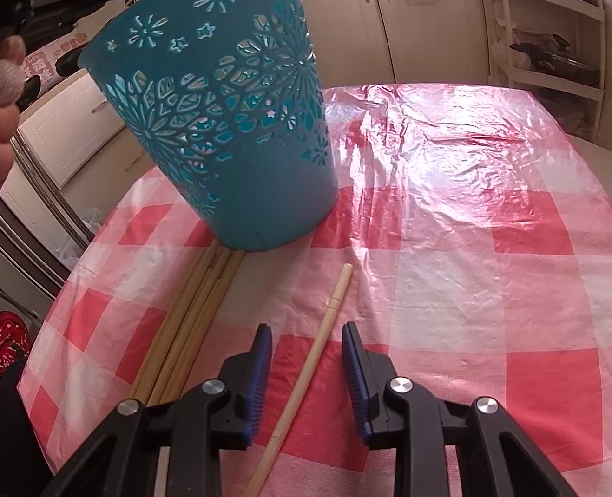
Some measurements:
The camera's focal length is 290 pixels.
(1) Of the red-checked tablecloth at 471,240 and the single chopstick at 308,370, which is a longer way from the camera?
A. the red-checked tablecloth
B. the single chopstick
Solution: A
(2) how far is it the single chopstick at 308,370 to the point at 515,184
A. 7 in
B. 4 in
Solution: A
(3) The point at 403,176 or the teal cut-out plastic holder at 234,120: which one is farther away from the camera?
A. the point at 403,176
B. the teal cut-out plastic holder at 234,120
Solution: A
(4) closest to cam between the point at 515,184 and the point at 484,65?
A. the point at 484,65
B. the point at 515,184
Solution: B
(5) Taking 16 in as the threshold, is the point at 355,186 beyond it from the camera?
A. No
B. Yes
Solution: A
(6) distance camera the point at 70,186
A. 68 in
B. 33 in
C. 16 in
D. 143 in
Solution: B
